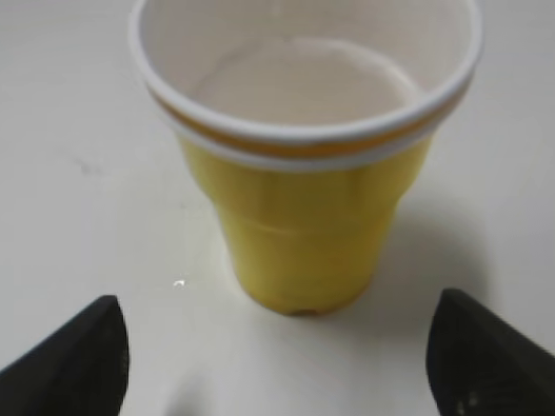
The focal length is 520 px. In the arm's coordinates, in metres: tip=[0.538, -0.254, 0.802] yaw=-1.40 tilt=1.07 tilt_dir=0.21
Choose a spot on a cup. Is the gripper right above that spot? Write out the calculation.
Cup: at (304, 206)
Going straight down, the gripper lands at: (286, 380)
Error right in the image: about 0.007 m
Error up in the image: about 0.011 m
Image right, in the arm's axes = (cos(yaw), sin(yaw)) = (cos(-1.40), sin(-1.40)) = (0.170, -0.985)
Image up, in the arm's axes = (-sin(yaw), cos(yaw)) = (0.985, 0.170)
Move = error right * image right + error up * image up = 0.007 * (0.170, -0.985) + 0.011 * (0.985, 0.170) = (0.012, -0.005) m
Goal = tip + move = (0.538, -0.254) + (0.012, -0.005) = (0.550, -0.259) m
Length of the move = sqrt(0.012^2 + (-0.005)^2) = 0.013 m
Lined up (within 0.02 m)? 0.013 < 0.02, so yes
